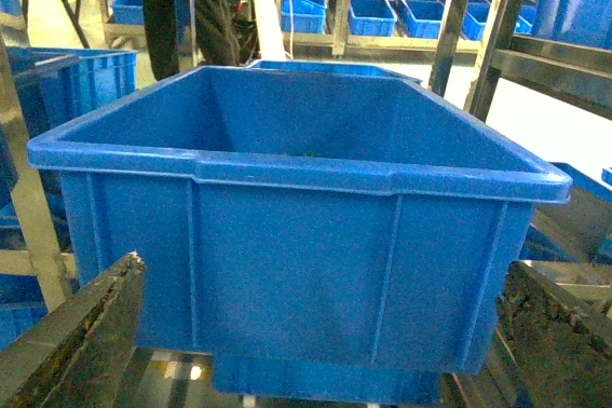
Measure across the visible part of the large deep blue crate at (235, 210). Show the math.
Physical span ≈ 31.4 cm
Edge pixels: (65, 197), (525, 233)
Span in pixels = √((525 − 65)² + (233 − 197)²) = 461 px
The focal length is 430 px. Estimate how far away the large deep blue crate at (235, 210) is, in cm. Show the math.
Depth = focal length × physical span ÷ span in pixels = 430 × 31.4 ÷ 461 = 29.3 cm
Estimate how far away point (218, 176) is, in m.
0.265
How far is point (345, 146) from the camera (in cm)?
74.9
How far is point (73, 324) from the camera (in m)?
0.074
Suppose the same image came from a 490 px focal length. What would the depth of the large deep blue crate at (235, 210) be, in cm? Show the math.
Depth = focal length × physical span ÷ span in pixels = 490 × 31.4 ÷ 461 = 33.4 cm
